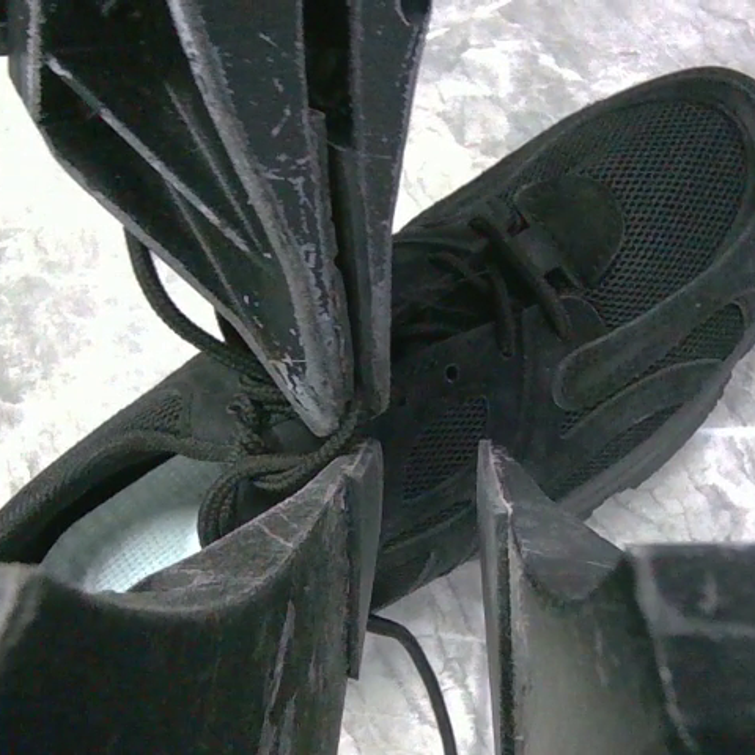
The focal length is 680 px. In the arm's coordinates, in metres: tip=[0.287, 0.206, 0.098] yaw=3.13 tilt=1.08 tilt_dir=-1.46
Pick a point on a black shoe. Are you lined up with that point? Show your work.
Black shoe: at (587, 276)
Spot straight below the gripper: (444, 464)
Gap right in the picture ≈ 0.034 m
Gap up in the picture ≈ 0.047 m
Picture right, in the arm's axes = (cos(yaw), sin(yaw)) = (cos(3.13), sin(3.13)) = (-1.000, 0.012)
Picture up, in the arm's axes = (-sin(yaw), cos(yaw)) = (-0.012, -1.000)
Move = gap right × picture right + gap up × picture up = 0.034 × (-1.000, 0.012) + 0.047 × (-0.012, -1.000) = (-0.035, -0.047) m
New position = tip + move = (0.287, 0.206) + (-0.035, -0.047) = (0.252, 0.159) m
Distance to move = √((-0.035)² + (-0.047)²) = 0.059 m
Lined up (within 0.02 m)? 0.059 ≥ 0.02, so no
